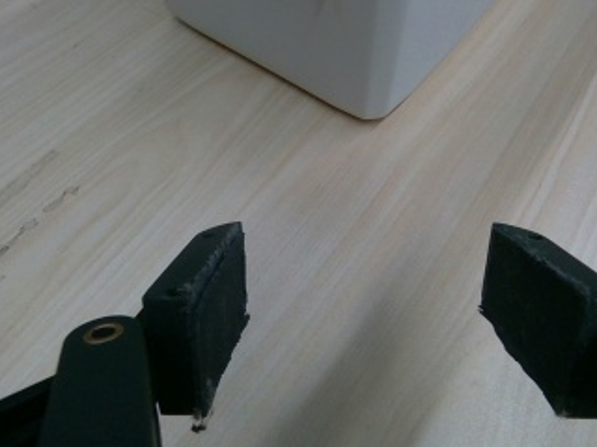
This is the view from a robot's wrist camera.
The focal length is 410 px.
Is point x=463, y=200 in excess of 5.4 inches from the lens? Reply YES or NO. YES
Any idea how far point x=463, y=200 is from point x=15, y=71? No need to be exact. 10 inches or so.
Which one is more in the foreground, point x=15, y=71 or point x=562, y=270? Should be point x=562, y=270.
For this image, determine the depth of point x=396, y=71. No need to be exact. Maybe 7 inches.
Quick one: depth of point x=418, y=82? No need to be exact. 8 inches.
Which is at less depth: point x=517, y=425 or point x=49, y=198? It looks like point x=517, y=425 is nearer.
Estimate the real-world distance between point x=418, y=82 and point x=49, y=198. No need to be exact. About 8 inches.
